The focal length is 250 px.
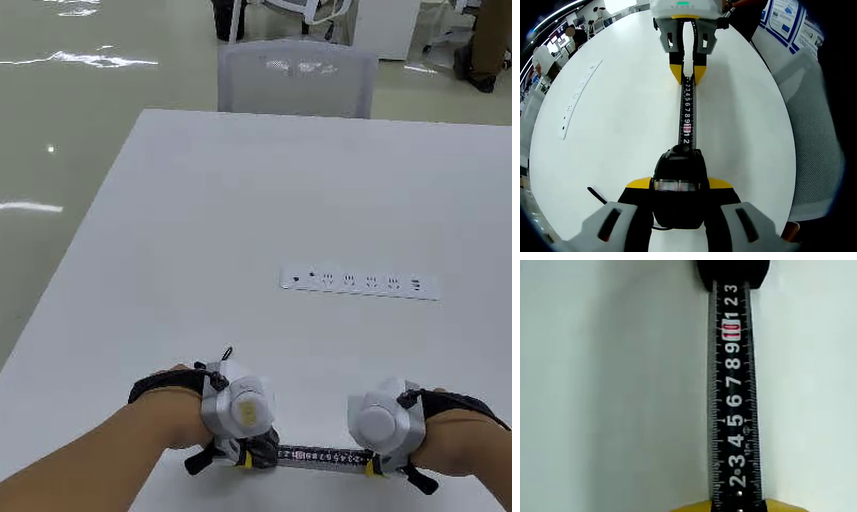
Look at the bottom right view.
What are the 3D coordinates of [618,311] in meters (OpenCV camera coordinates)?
(-0.052, -0.053, 0.174)

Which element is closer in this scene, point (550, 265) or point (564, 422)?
point (564, 422)

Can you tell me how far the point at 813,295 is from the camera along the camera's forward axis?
144 mm

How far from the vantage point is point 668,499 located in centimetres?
13.3

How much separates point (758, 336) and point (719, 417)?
5.7cm

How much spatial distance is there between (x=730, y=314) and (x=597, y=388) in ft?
0.316

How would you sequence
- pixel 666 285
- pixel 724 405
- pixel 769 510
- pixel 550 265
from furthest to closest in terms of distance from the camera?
1. pixel 550 265
2. pixel 666 285
3. pixel 724 405
4. pixel 769 510

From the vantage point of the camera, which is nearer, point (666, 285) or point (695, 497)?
point (695, 497)

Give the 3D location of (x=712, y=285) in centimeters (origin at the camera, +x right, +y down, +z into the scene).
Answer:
(1.3, -6.2, 14.9)

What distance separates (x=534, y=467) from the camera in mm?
159

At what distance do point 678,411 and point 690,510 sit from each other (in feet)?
0.202

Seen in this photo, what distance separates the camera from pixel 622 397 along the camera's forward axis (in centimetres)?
15.5

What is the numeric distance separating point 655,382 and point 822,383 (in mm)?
98

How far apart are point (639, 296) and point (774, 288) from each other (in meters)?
0.094

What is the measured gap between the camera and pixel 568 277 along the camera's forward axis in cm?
20.1

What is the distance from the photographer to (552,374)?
0.174 metres

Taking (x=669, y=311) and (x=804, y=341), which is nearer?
(x=804, y=341)

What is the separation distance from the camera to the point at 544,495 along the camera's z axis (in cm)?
15.1

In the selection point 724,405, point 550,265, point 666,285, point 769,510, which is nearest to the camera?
point 769,510

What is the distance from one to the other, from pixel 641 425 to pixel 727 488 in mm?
63

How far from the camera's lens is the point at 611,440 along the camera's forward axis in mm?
149

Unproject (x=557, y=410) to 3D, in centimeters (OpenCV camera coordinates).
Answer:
(-9.5, 1.7, 16.4)

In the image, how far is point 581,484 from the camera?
14.7cm
